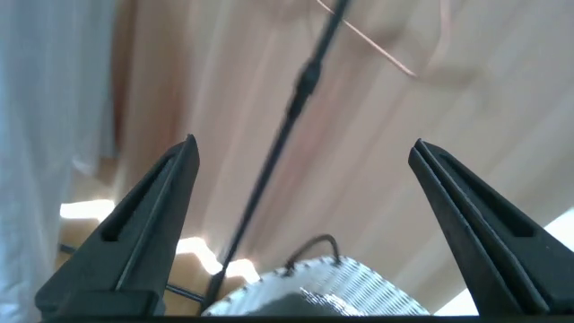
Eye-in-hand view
Operator: How far is point (456, 167) from me, looking through this camera (cm)? Round it.
Robot: Estimated at 16 centimetres.
Operator: In this image, is point (493, 96) over 120 centimetres away from the camera? True or false?
Robot: False
Operator: Can you tell me whether point (369, 226) or point (226, 45) is closer to the camera?
Robot: Going with point (226, 45).
Operator: Is the camera more than 100 centimetres away from point (298, 141)? True or false?
Robot: False
